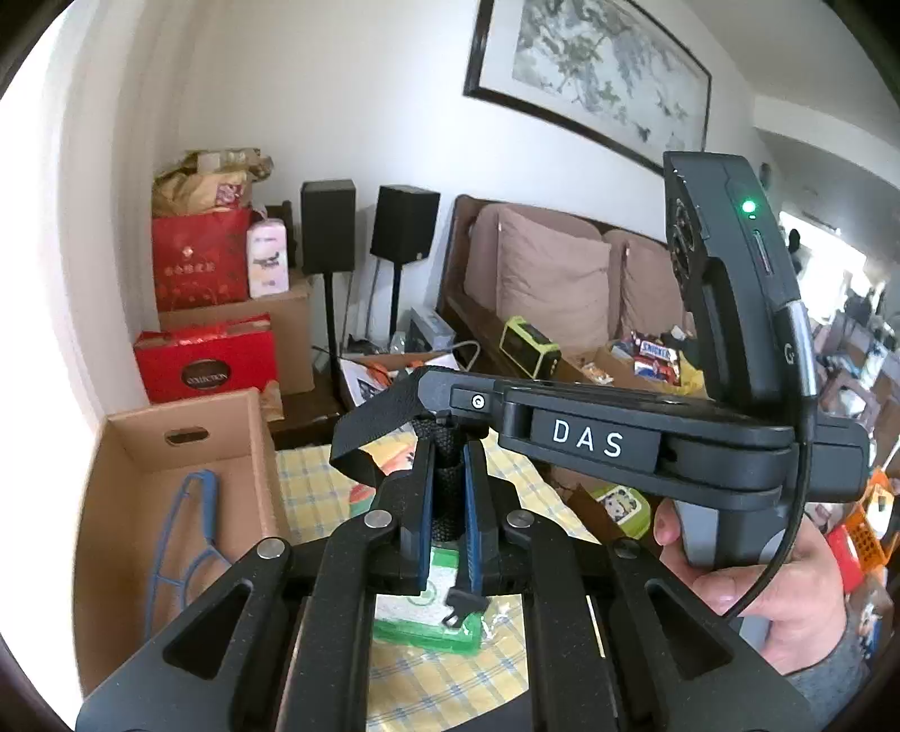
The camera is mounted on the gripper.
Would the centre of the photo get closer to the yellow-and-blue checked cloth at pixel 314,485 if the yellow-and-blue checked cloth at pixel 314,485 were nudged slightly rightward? yes
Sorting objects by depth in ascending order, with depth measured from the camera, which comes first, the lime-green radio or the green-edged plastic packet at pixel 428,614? the green-edged plastic packet
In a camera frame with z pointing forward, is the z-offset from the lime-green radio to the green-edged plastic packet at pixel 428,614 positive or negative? negative
